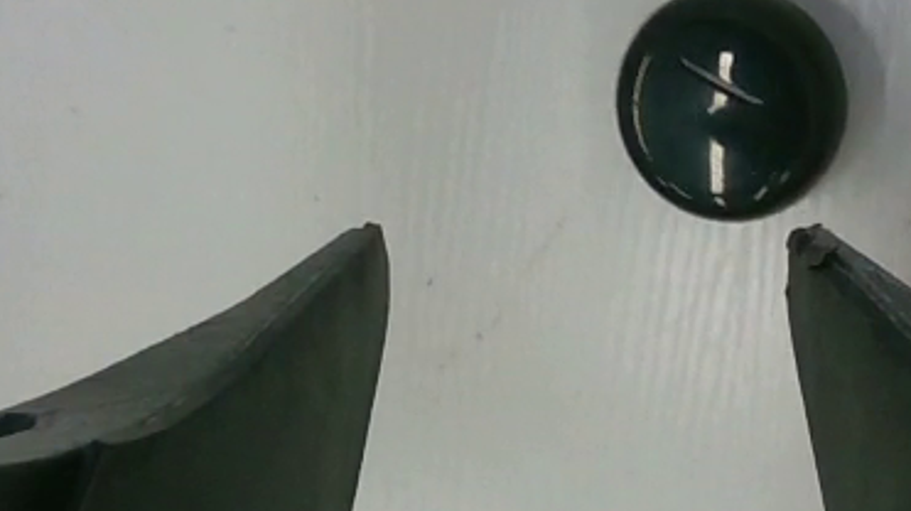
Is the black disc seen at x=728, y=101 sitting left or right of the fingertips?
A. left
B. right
B.
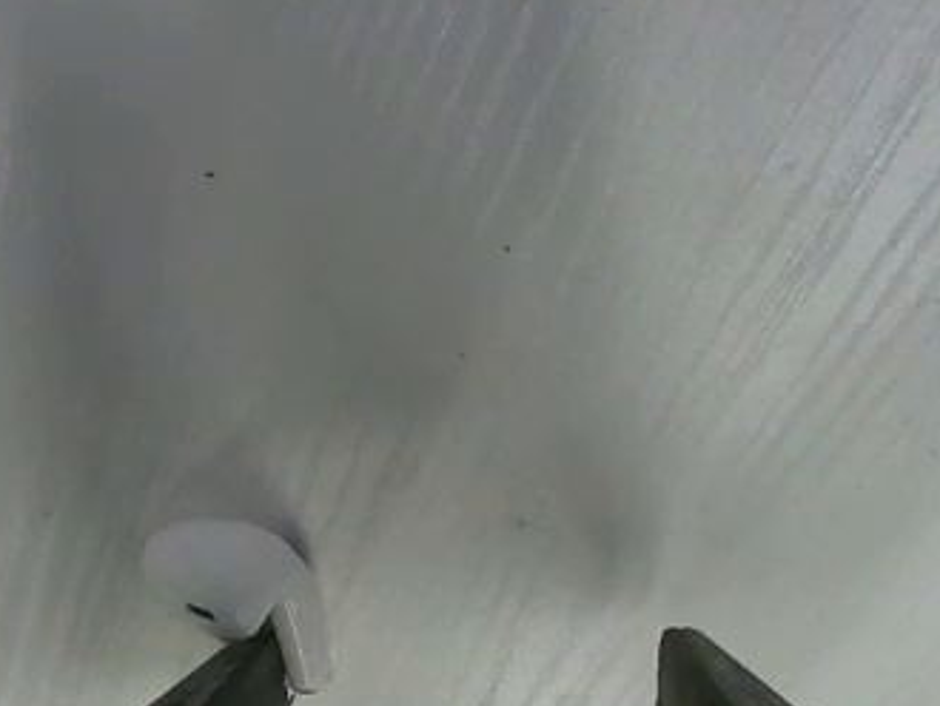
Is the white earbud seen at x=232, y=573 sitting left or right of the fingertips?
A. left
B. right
A.
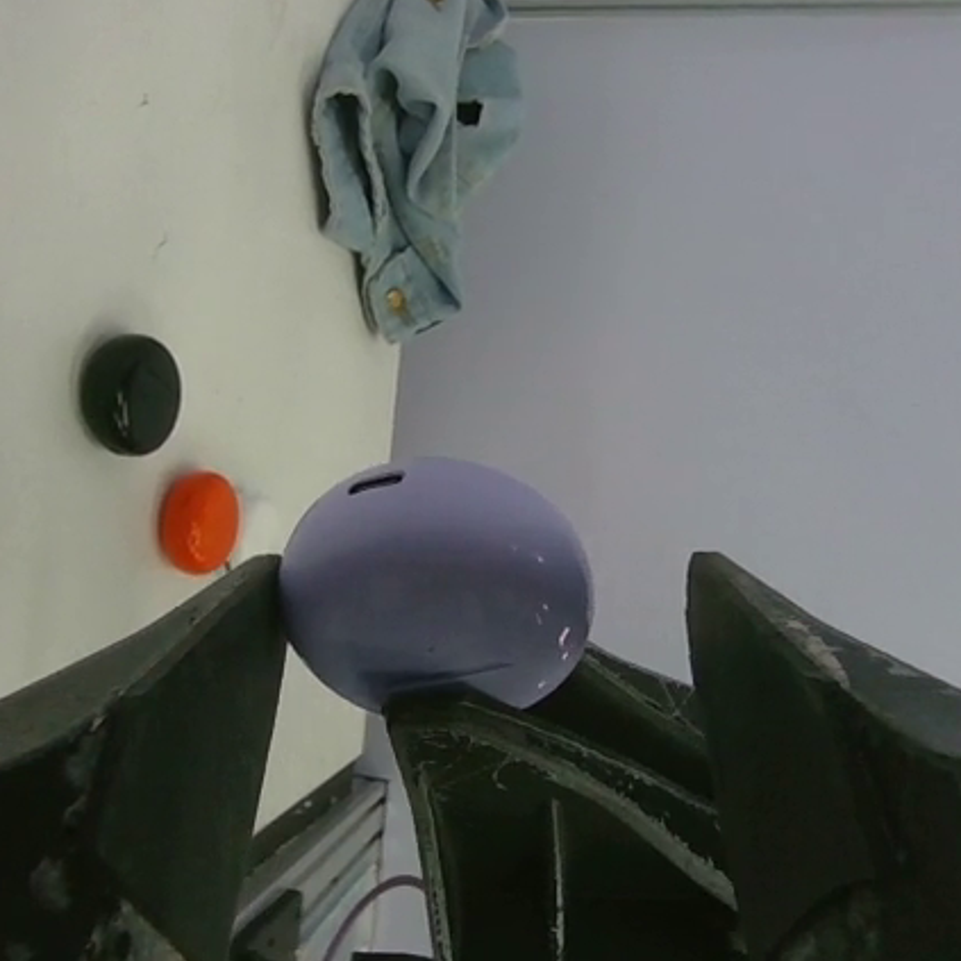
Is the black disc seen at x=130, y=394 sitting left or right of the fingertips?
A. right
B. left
B.
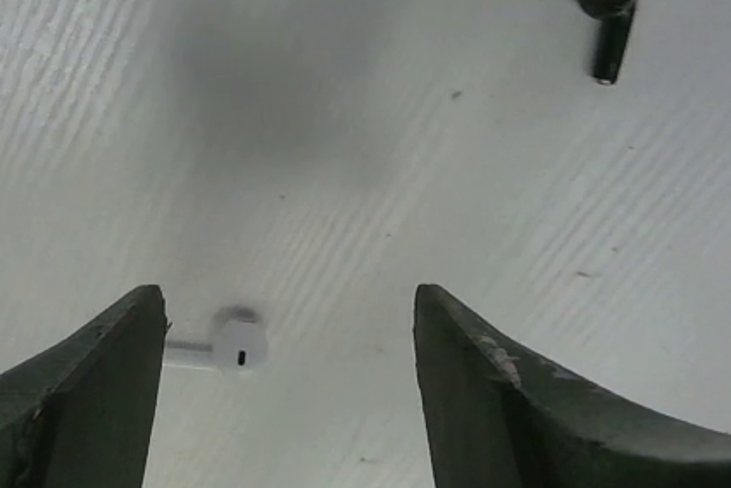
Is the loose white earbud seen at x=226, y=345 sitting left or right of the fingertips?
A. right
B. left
B.
